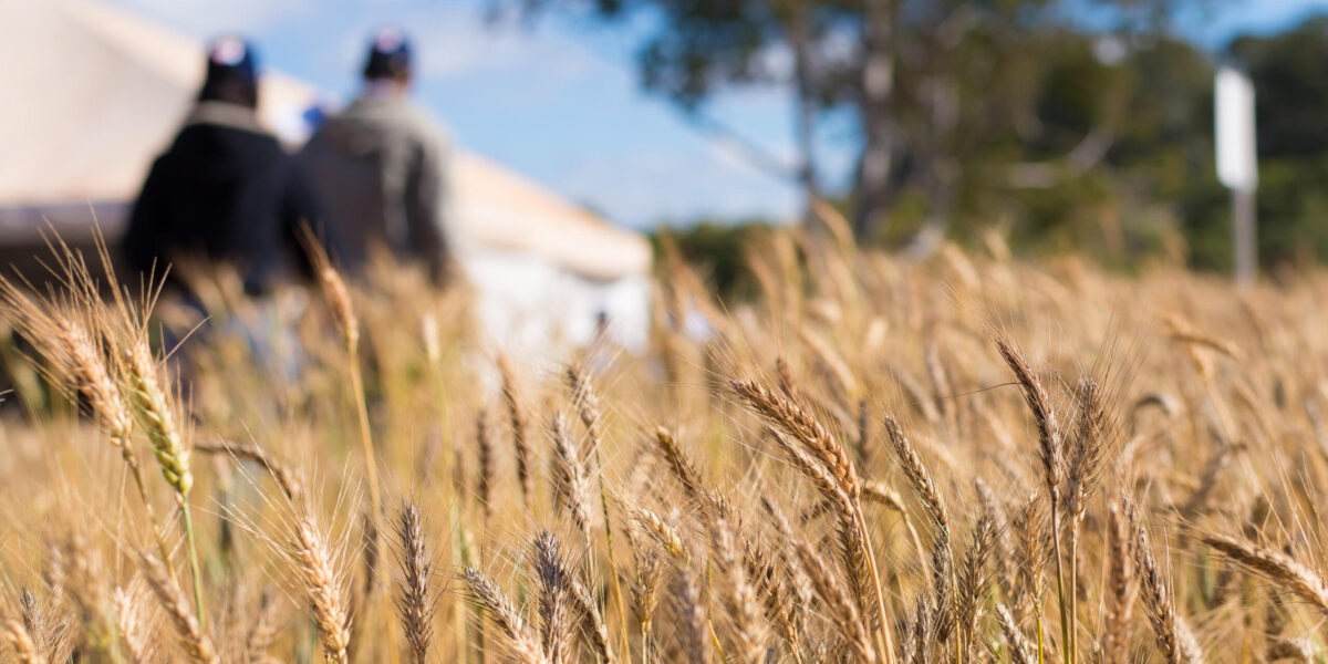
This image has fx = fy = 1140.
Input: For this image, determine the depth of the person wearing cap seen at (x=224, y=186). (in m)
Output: 3.81 m
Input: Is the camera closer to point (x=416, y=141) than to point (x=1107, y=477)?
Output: nope
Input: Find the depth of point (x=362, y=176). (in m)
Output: 4.51 m
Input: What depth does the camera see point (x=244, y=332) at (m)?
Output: 3.73 m
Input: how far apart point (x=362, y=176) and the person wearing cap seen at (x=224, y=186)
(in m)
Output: 0.76 m
